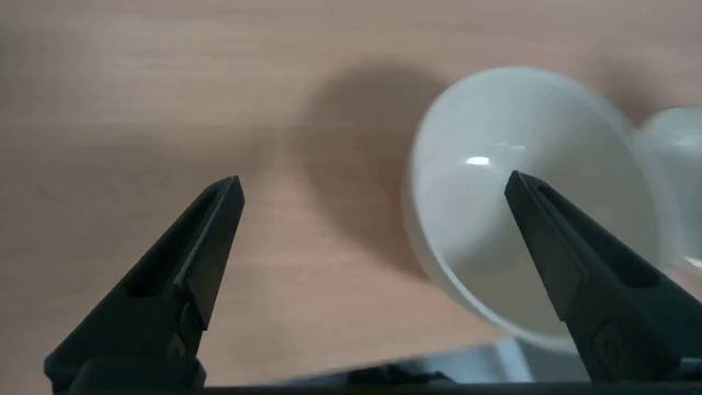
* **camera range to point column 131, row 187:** 6 inches.
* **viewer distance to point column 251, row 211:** 7 inches.
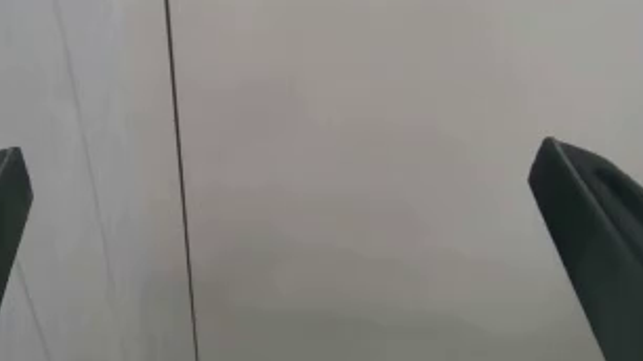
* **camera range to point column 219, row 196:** 20 inches.
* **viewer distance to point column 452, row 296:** 24 inches.
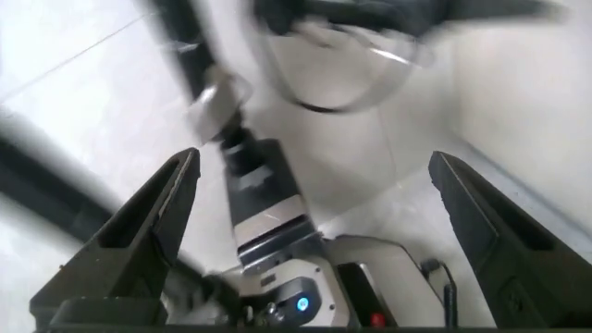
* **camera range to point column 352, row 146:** 36 inches.
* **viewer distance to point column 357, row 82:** 31 inches.
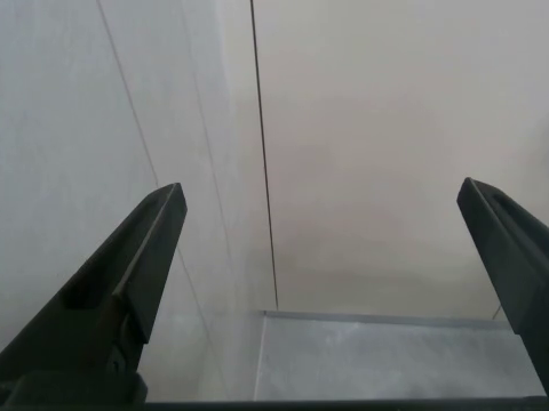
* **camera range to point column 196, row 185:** 13 inches.
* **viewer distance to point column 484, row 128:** 16 inches.
